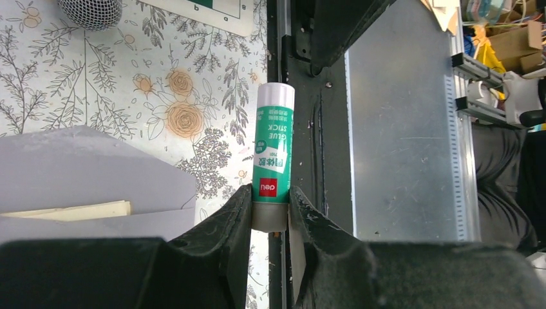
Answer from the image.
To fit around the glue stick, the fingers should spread 1.9 centimetres.
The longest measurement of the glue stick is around 7.4 centimetres.
